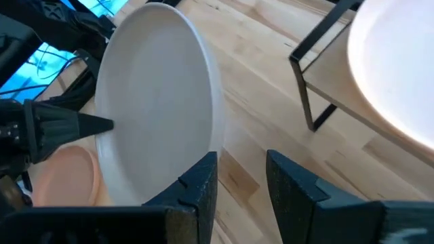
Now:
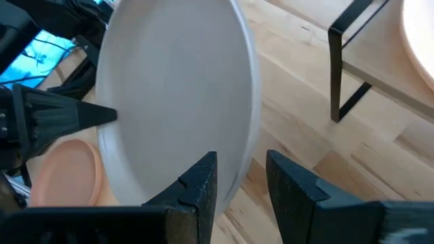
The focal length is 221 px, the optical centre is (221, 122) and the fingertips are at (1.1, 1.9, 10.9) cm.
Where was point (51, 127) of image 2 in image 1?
[56, 136]
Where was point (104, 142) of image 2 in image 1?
[101, 149]
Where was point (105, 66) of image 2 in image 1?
[105, 82]
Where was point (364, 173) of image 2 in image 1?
[336, 177]
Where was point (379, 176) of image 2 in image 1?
[349, 180]
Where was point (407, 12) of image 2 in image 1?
[351, 49]
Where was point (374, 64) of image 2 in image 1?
[330, 85]
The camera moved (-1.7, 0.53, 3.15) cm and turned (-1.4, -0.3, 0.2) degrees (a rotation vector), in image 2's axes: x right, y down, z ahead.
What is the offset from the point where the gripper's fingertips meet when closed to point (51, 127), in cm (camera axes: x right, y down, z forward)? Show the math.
Same point in image 1: (56, 136)
Lens distortion: small
With the camera's turn undone = (56, 136) rotated by (1.4, 0.3, -0.2) degrees = (58, 131)
Parallax in x = 58 - 51 = 7 px, too small to triangulate
Estimated depth ≈ 18.8 cm
Right of the camera ≈ -14.7 cm
Down from the camera ≈ 0.4 cm
From the fingertips = (right, down, depth) - fingertips = (-14.7, 0.4, 18.8) - (1.1, 1.9, 10.9) = (-15.8, -1.5, 7.9) cm
Between the fingers? no
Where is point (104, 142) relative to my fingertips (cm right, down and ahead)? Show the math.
Same point in image 1: (101, 149)
Lens distortion: small
With the camera's turn undone = (101, 149) rotated by (1.4, 0.3, -0.2) degrees = (103, 144)
Parallax in y = 144 - 142 = 2 px, too small to triangulate
Estimated depth ≈ 21.8 cm
Right of the camera ≈ -11.7 cm
Down from the camera ≈ 2.0 cm
From the fingertips = (right, down, depth) - fingertips = (-11.7, 2.0, 21.8) - (1.1, 1.9, 10.9) = (-12.8, 0.1, 10.9) cm
Between the fingers? no
